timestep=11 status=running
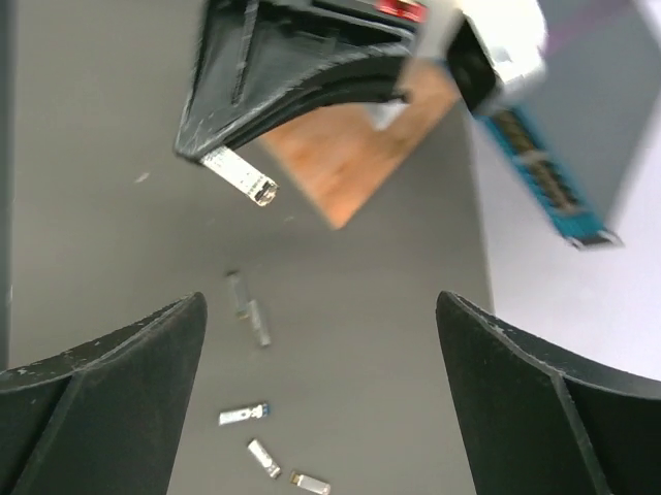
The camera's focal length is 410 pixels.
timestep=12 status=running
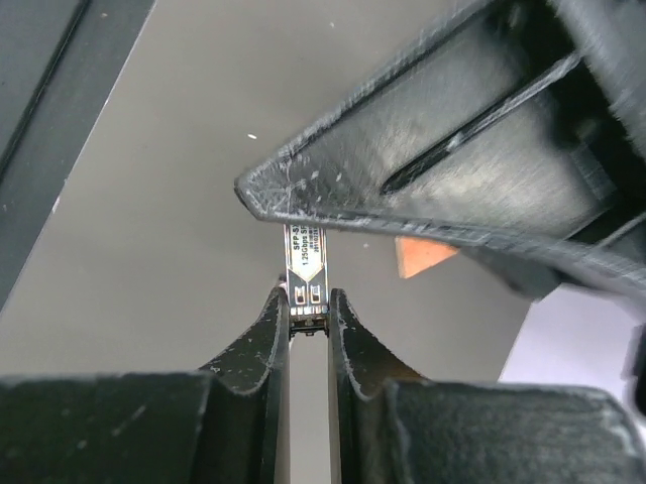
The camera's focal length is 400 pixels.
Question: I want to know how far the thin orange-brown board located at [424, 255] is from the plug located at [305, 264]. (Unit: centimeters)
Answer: 41.1 centimeters.

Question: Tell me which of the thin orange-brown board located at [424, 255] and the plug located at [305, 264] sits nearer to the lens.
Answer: The plug.

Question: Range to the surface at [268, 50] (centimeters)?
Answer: 36.8 centimeters.

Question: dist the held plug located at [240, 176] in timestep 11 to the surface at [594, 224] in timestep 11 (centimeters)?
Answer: 32.4 centimeters.

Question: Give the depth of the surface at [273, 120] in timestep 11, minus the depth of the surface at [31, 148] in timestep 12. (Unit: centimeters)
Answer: -8.4 centimeters.

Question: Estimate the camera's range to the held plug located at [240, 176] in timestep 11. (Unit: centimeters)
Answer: 20.3 centimeters.

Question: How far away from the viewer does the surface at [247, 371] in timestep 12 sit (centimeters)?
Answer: 7.8 centimeters.

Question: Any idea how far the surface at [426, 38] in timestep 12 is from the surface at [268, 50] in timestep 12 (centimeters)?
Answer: 32.3 centimeters.

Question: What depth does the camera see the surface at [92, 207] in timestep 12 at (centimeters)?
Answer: 31.9 centimeters.

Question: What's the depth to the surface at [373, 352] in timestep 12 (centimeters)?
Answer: 9.2 centimeters.

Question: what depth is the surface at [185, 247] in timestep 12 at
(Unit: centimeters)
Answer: 36.3 centimeters.

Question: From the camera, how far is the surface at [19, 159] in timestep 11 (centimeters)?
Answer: 39.8 centimeters.

